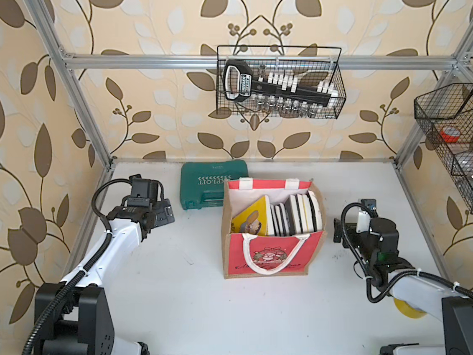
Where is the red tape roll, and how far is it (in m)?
(449, 134), 0.818 m
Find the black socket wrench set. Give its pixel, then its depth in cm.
(274, 93), 86.6 cm
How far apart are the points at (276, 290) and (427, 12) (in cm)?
87.4
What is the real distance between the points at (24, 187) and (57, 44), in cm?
42.7
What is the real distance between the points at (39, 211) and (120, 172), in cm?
37.7
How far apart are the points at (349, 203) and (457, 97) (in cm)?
56.3
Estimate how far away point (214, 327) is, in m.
1.144
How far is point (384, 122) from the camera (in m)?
1.113
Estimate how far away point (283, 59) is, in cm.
91.1
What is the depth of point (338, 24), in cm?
85.8
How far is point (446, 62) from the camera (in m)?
0.917
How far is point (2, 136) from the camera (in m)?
0.720
